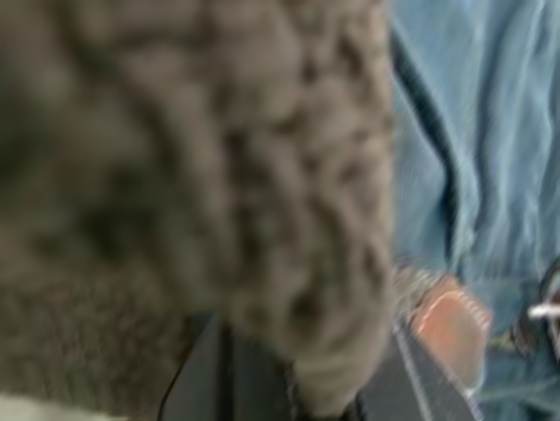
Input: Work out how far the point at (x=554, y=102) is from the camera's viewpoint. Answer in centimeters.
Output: 28.7 cm.
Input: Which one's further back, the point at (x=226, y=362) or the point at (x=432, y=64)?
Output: The point at (x=432, y=64).
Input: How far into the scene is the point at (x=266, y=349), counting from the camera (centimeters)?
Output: 7.3 cm.
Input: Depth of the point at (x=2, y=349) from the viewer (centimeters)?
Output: 8.3 cm.
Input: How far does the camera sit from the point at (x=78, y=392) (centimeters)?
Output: 9.2 cm.
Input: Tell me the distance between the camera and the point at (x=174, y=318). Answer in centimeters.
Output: 9.3 cm.
